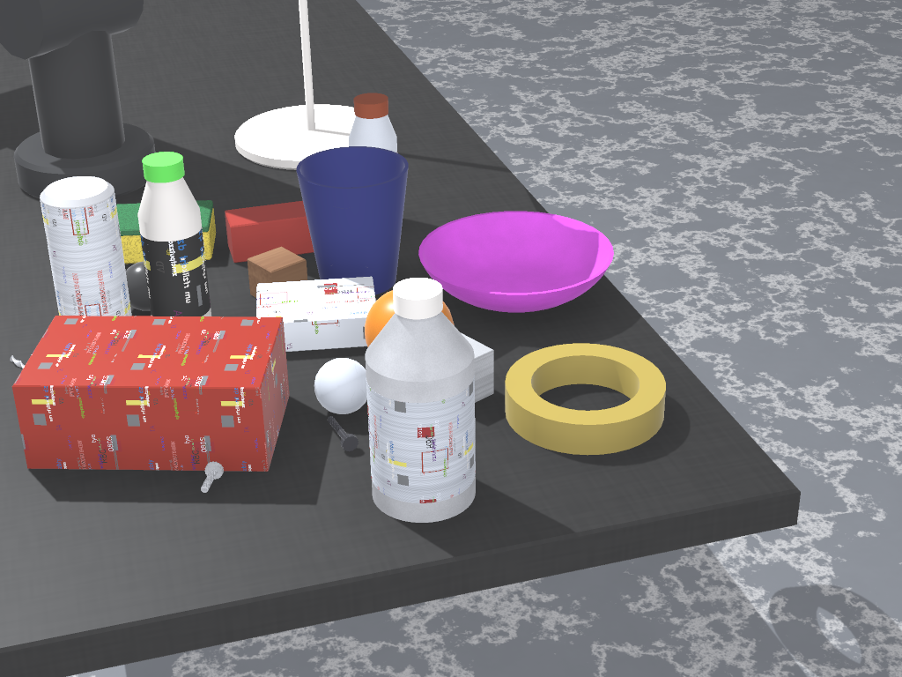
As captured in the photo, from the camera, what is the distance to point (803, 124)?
344.3 cm

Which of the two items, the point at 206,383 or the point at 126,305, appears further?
the point at 126,305

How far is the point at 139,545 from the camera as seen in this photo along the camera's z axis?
0.89 m

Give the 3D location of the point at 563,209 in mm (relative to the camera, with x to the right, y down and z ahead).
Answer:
(236, -271, 3030)

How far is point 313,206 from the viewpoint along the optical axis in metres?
1.15

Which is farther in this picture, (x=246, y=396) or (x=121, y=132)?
(x=121, y=132)

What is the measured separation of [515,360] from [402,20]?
3311 mm

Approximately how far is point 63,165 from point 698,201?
1.92 metres

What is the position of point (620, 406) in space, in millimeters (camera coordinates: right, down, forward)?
(115, 46, 980)

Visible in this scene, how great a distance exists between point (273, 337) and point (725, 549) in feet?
3.83

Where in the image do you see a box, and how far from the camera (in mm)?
(154, 393), 935 mm

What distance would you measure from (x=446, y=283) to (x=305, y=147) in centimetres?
37.8

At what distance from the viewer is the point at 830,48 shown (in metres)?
3.96

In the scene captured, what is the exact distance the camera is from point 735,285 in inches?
106.65

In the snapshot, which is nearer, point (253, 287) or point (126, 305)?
point (126, 305)

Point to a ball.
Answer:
(341,385)

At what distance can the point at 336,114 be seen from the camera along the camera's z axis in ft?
5.00

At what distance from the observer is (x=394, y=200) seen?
1.15m

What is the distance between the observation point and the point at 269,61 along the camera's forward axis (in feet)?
5.67
